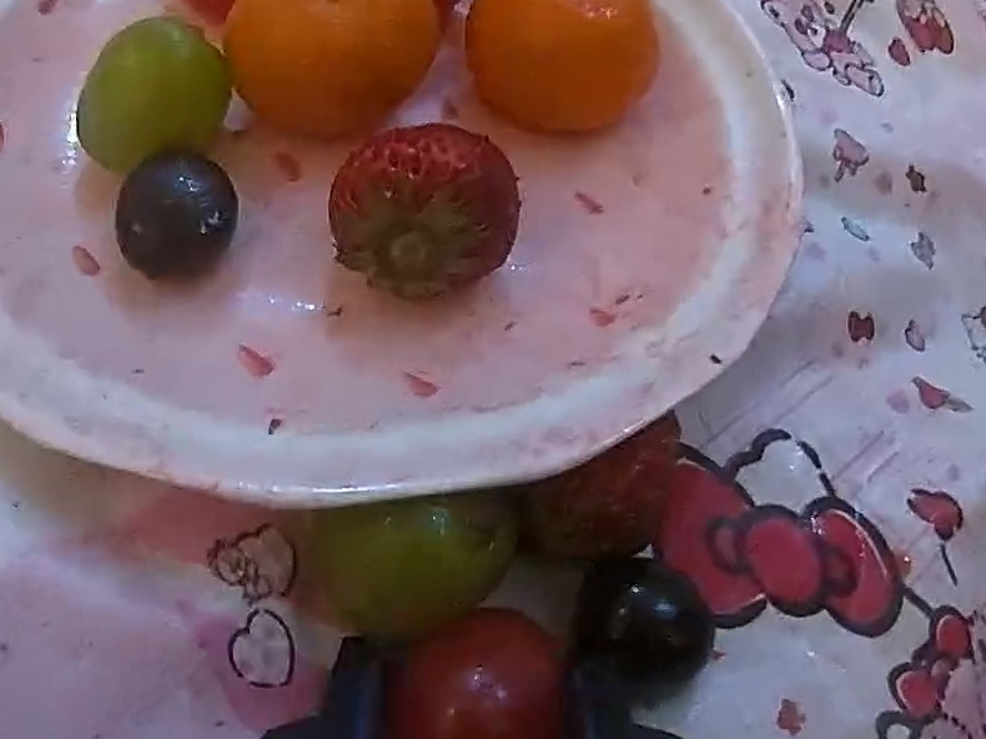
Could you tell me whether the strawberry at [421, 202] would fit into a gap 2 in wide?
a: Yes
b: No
a
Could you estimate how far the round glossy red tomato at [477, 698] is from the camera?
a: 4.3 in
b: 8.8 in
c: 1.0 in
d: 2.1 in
a
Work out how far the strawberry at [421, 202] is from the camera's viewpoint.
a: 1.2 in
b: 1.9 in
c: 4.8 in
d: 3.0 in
c
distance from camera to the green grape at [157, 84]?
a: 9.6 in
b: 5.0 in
b
